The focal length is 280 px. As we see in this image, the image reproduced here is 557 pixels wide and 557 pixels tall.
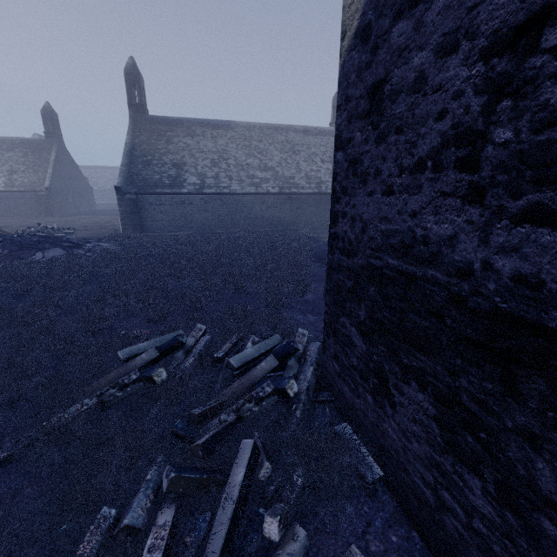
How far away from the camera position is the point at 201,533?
2.37 m

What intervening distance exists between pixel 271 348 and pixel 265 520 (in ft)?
8.98

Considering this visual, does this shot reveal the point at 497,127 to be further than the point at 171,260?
No

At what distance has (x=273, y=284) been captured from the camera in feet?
27.7

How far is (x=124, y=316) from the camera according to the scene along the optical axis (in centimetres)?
709

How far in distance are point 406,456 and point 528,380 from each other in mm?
1574

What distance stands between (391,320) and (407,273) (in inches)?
20.5

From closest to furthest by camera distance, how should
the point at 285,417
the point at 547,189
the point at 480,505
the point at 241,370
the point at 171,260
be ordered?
the point at 547,189
the point at 480,505
the point at 285,417
the point at 241,370
the point at 171,260

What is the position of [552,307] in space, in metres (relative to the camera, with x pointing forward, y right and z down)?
(1.42, 1.39, 0.15)

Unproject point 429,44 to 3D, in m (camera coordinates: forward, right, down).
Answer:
(2.00, 1.09, -1.68)

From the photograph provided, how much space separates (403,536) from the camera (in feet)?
8.56

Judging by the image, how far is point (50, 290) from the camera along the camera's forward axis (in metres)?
8.07

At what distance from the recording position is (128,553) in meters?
2.05

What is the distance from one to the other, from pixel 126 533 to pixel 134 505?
188mm

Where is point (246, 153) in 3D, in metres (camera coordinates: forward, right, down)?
(23.78, -2.71, -10.66)

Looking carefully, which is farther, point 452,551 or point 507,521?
point 452,551

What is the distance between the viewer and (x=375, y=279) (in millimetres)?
2857

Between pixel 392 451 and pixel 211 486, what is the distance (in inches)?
72.9

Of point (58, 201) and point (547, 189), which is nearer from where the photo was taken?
point (547, 189)

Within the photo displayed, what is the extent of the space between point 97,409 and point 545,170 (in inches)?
194

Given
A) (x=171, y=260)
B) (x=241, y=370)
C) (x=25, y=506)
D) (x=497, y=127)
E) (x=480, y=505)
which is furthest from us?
(x=171, y=260)

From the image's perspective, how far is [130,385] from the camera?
3.86 metres

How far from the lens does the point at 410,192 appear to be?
90.3 inches
